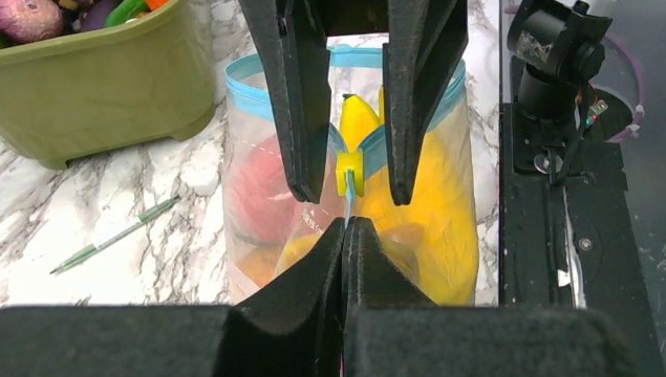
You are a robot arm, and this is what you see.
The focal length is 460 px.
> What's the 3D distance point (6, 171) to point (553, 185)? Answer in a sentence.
Between point (6, 171) and point (553, 185), the distance is 0.63 m.
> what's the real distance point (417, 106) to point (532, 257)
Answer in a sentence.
In the real scene, point (417, 106) and point (532, 257) are separated by 0.32 m, point to point.
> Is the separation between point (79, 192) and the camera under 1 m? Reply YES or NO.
YES.
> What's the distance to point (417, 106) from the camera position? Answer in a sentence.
The estimated depth of point (417, 106) from the camera is 0.15 m.
